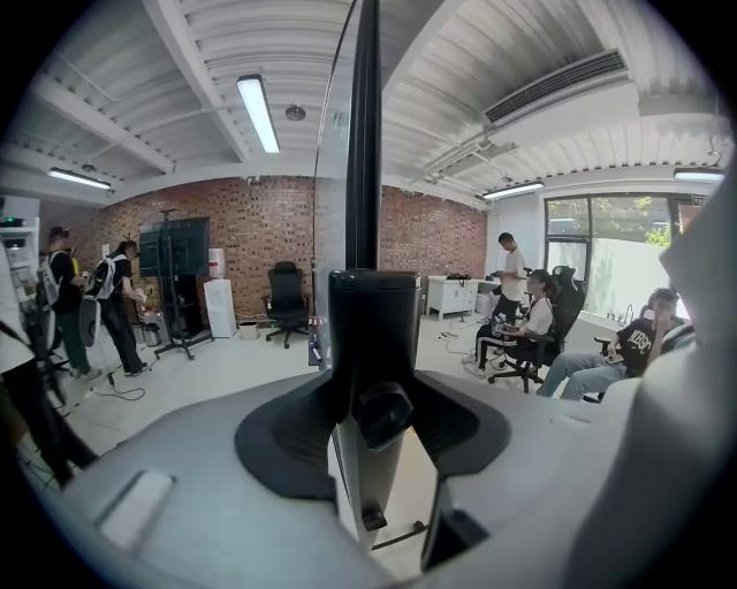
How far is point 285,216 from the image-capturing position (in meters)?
2.330

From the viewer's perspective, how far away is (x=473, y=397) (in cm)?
6.8

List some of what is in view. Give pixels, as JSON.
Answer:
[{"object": "whiteboard", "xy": [335, 161]}]

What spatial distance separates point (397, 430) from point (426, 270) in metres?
3.400

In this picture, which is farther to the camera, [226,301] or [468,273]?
[468,273]

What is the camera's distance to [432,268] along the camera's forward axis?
3.295m

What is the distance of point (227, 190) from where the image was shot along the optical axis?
6.443 feet

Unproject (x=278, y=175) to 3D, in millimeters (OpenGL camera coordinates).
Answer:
(-1392, 1734, -2164)

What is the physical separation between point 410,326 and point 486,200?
4826mm

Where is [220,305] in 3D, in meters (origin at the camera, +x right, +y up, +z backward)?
(-2.067, -0.213, -1.960)

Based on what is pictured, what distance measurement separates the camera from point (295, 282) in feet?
7.792

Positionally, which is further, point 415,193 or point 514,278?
point 415,193

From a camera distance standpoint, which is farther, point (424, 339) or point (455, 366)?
point (424, 339)

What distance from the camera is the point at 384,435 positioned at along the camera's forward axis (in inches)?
2.87

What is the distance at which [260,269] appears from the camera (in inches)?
93.00

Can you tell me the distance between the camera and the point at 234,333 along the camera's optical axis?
7.171 feet

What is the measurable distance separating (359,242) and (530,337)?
1618 millimetres

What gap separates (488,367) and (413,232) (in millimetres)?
2435
